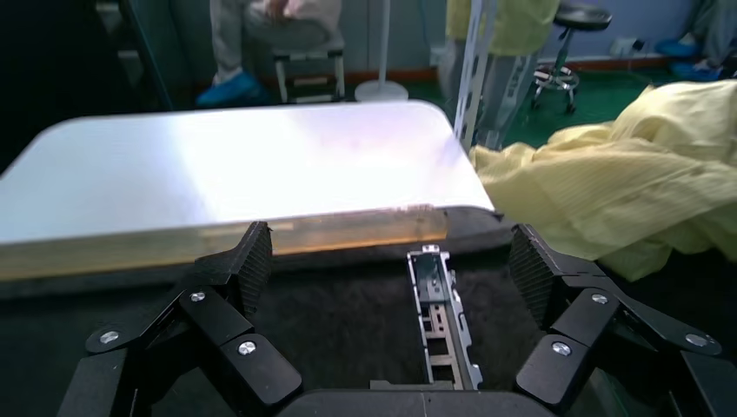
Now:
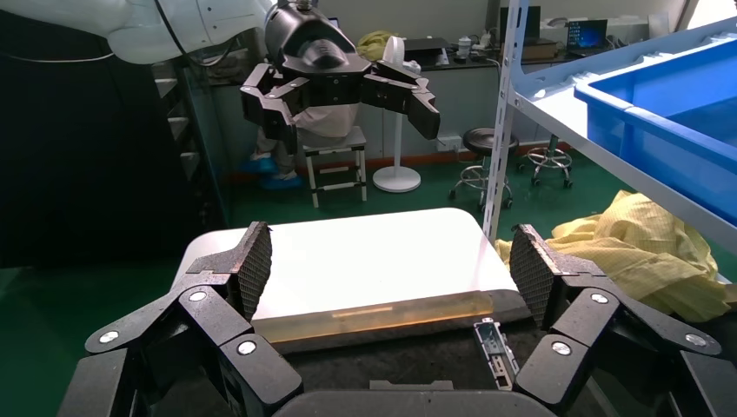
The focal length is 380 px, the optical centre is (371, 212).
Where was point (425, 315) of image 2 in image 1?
[338, 238]
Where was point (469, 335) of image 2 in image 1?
[400, 270]
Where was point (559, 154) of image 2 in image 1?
[565, 74]
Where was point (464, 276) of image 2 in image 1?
[414, 186]
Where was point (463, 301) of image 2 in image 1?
[402, 220]
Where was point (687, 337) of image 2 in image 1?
on the gripper
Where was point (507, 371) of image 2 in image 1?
[451, 329]
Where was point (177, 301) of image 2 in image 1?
on the gripper
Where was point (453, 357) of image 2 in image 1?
[368, 304]
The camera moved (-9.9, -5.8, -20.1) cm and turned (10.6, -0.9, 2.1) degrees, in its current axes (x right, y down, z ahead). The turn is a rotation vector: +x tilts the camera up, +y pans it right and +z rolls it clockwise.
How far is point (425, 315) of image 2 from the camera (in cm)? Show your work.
Same point in image 1: (338, 238)
Lens distortion: small
With the camera's turn undone = (338, 238) rotated by (-10.6, 0.9, -2.1) degrees = (345, 311)
Shift in x = 345 − 425 = -80 px
Pixels from centre = 345 − 371 = -26 px
Depth = (focal length × move right − pixels from centre × move ahead) ÷ shift = (380 × (-9.9) − (-26) × (-20.1)) ÷ (-80) = (-3762 − 522.6) ÷ (-80) = -4284.6 ÷ (-80) = 53.6 cm
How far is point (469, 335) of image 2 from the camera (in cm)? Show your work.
Same point in image 1: (400, 270)
Lens distortion: small
With the camera's turn undone = (400, 270) rotated by (-10.6, 0.9, -2.1) degrees = (411, 344)
Shift in x = 411 − 469 = -58 px
Pixels from centre = 411 − 371 = 40 px
Depth = (focal length × move right − pixels from centre × move ahead) ÷ shift = (380 × (-9.9) − 40 × (-20.1)) ÷ (-58) = (-3762 − (-804)) ÷ (-58) = -2958 ÷ (-58) = 51.0 cm
